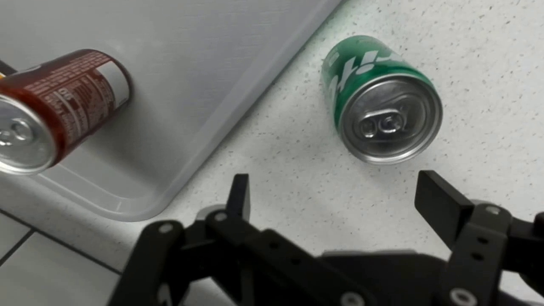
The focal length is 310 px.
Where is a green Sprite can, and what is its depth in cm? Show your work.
Location: (382, 96)
Opposite edges: (344, 143), (407, 63)
Span in the image = √((407 - 344)² + (143 - 63)²) = 102 px
True span ≈ 5.3 cm
Distance = focal length · true span / span in the image = 310 · 5.3 / 102 = 16.1 cm
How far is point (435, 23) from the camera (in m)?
0.24
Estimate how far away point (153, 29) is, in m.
0.25
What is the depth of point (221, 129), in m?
0.27
